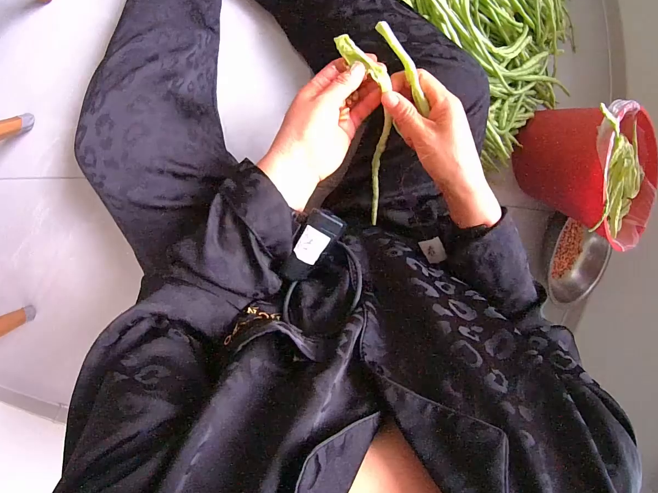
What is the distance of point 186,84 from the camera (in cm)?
36.2

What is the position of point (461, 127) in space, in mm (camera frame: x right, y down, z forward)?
(121, -103, 272)

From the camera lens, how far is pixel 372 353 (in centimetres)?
24.0

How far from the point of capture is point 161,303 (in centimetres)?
23.9

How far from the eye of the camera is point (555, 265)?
679 millimetres

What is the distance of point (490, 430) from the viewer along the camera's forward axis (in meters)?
0.157

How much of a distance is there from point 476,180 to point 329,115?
0.144 meters

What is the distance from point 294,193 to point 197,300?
12.5 cm

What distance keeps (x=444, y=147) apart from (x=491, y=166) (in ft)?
1.194

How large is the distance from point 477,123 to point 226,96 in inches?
13.81

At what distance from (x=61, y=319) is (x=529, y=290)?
2.592 ft

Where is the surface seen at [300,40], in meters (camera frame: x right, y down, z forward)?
(-0.031, -0.295, 0.418)

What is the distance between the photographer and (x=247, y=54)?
430mm

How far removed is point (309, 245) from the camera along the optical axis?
0.296 metres

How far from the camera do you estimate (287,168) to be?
28.0 centimetres

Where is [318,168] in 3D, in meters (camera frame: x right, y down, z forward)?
(-0.009, -0.071, 0.302)

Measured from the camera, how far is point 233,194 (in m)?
0.277

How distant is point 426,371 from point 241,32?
493mm
